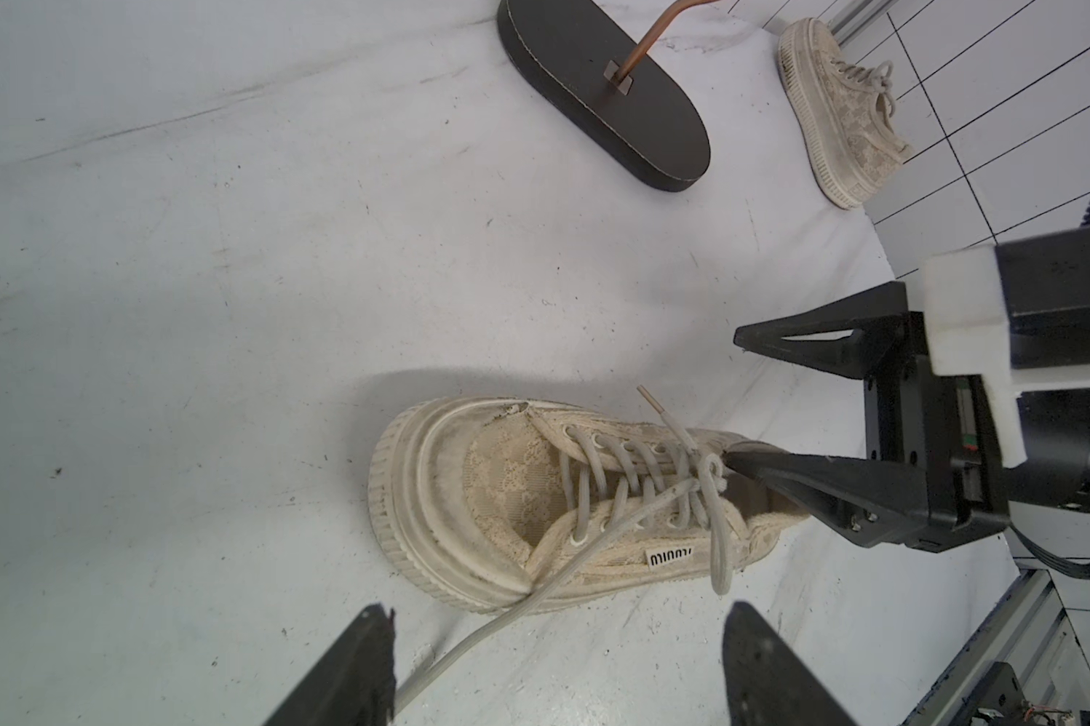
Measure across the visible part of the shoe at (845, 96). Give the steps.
Real span ≈ 23.1 cm
Edges: (819, 20), (878, 190)
Span in pixels = √((878 − 819)² + (190 − 20)²) = 180 px
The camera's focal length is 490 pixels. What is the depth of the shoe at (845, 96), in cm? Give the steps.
Depth = focal length × real span ÷ span in pixels = 490 × 23.1 ÷ 180 = 62.9 cm
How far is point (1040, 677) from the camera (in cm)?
50.3
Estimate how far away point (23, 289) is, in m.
0.190
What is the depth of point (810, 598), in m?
0.370
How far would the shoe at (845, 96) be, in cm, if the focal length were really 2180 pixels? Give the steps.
Depth = focal length × real span ÷ span in pixels = 2180 × 23.1 ÷ 180 = 279.8 cm
